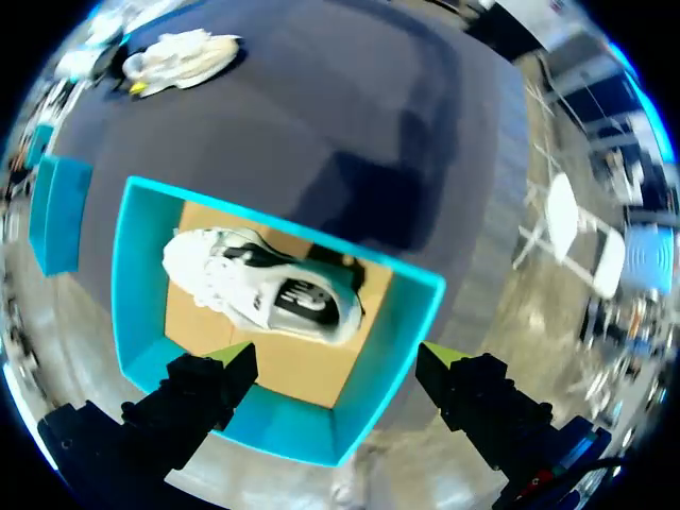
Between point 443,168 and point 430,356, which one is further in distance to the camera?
point 443,168

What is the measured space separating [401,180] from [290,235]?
0.606 ft

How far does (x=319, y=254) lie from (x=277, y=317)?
0.108 meters

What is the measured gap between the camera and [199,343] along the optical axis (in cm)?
32.7

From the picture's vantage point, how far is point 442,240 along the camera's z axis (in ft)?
1.086

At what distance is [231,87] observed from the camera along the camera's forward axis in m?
0.282

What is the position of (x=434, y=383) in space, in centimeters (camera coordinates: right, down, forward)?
(4.4, 5.6, 8.5)

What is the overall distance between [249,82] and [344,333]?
16.77 inches

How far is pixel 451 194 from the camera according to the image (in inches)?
12.73

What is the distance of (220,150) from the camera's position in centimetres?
29.8

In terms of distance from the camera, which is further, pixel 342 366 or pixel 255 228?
pixel 342 366

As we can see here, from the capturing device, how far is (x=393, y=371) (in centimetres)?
21.6

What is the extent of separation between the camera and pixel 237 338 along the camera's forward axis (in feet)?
1.079

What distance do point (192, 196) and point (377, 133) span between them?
27.5 cm

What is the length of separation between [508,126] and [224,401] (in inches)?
23.04

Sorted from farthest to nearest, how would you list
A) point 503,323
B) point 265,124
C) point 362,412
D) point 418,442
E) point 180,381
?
1. point 418,442
2. point 503,323
3. point 265,124
4. point 362,412
5. point 180,381

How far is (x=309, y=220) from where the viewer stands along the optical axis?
1.041 feet

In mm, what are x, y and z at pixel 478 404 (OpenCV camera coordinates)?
(44, 46, 50)

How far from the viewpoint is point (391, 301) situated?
0.965 feet

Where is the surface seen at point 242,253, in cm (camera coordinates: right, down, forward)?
(-11.3, -0.8, 25.0)

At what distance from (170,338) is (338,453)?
357 millimetres

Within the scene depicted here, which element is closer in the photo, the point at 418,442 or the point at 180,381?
the point at 180,381

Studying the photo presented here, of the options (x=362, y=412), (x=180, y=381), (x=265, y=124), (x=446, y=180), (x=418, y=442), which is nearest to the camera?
(x=180, y=381)
